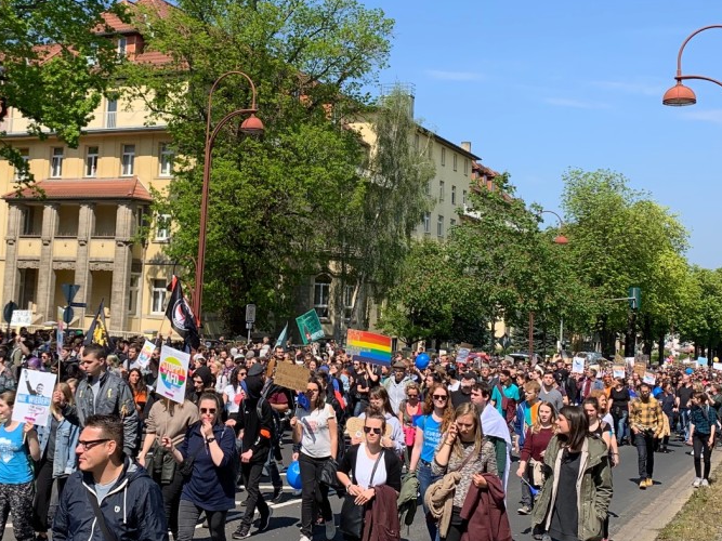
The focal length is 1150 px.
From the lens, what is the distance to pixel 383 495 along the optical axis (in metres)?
8.64

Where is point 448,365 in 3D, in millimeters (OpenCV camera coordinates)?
(2368, 2555, 31931)

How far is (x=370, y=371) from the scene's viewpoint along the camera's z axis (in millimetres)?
24662

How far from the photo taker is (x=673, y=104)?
22.7m

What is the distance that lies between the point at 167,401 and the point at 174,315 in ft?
42.9

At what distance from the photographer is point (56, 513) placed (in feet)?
18.3

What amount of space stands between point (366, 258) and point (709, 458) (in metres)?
35.0

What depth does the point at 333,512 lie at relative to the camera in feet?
49.9

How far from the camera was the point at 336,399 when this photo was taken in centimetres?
1697

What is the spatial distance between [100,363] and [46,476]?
231 centimetres

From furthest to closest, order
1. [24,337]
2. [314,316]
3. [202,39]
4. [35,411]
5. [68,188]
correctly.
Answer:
[68,188]
[202,39]
[24,337]
[314,316]
[35,411]

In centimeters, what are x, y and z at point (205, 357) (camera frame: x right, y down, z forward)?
(-345, 192, 2558)

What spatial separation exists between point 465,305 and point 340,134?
9.96 meters

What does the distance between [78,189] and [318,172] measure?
845 inches

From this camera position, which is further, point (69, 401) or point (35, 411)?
point (69, 401)

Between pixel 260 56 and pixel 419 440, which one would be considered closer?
pixel 419 440

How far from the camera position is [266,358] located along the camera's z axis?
73.6 ft

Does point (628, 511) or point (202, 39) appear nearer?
point (628, 511)

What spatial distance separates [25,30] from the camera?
2640cm

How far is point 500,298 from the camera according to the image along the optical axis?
5253 centimetres

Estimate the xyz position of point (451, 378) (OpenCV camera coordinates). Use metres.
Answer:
(1.86, 2.20, 24.15)

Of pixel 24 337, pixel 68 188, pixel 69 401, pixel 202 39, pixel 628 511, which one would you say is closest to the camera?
pixel 69 401

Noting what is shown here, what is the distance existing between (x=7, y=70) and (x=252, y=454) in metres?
17.1
